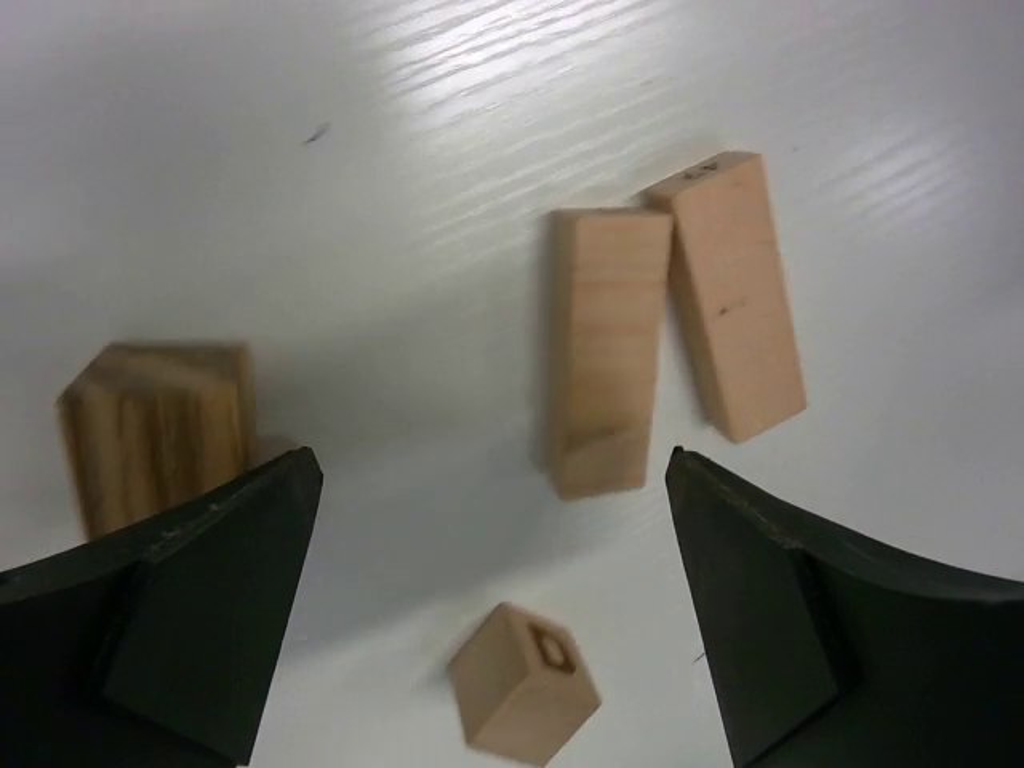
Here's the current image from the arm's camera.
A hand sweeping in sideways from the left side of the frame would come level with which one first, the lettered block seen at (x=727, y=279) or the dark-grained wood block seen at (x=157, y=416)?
the dark-grained wood block
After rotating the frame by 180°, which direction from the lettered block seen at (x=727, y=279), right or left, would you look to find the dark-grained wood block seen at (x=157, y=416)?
right
